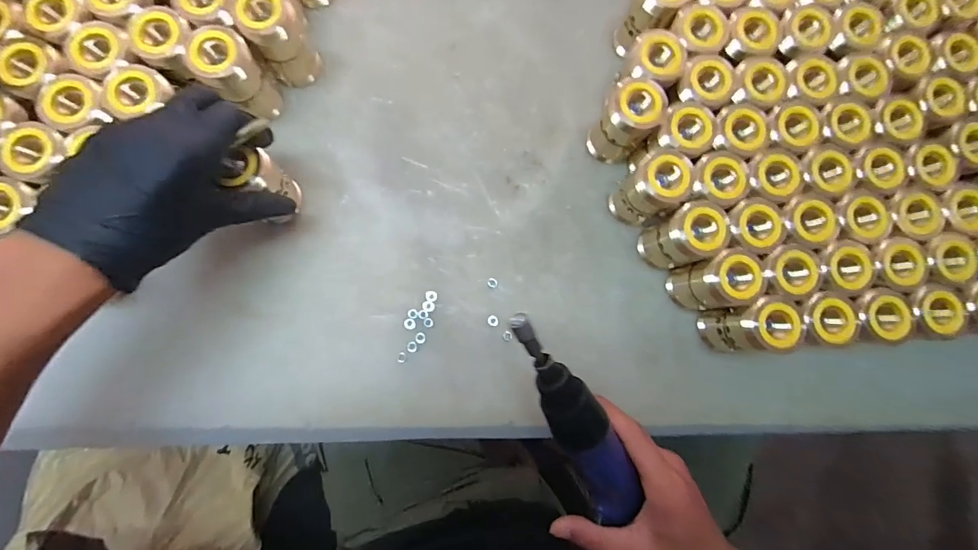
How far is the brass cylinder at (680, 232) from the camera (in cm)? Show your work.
Opposite edges: (646, 263), (725, 211)
True size ~ 7.4 cm
Apparent size = sqrt((725 - 646)**2 + (263 - 211)**2) = 95 px
Focal length ~ 430 px
Distance = focal length * true size / apparent size = 430 * 7.4 / 95 = 33.5 cm
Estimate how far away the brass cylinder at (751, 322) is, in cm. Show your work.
Opposite edges: (696, 326), (805, 325)
True size ~ 8.5 cm
Apparent size = sqrt((805 - 696)**2 + (326 - 325)**2) = 109 px
Distance = focal length * true size / apparent size = 430 * 8.5 / 109 = 33.5 cm
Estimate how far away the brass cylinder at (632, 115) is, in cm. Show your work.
Opposite edges: (650, 79), (608, 162)
True size ~ 7.6 cm
Apparent size = sqrt((650 - 608)**2 + (162 - 79)**2) = 93 px
Distance = focal length * true size / apparent size = 430 * 7.6 / 93 = 35.1 cm
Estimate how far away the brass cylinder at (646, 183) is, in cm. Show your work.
Opposite edges: (683, 155), (624, 222)
True size ~ 7.2 cm
Apparent size = sqrt((683 - 624)**2 + (222 - 155)**2) = 89 px
Distance = focal length * true size / apparent size = 430 * 7.2 / 89 = 34.8 cm
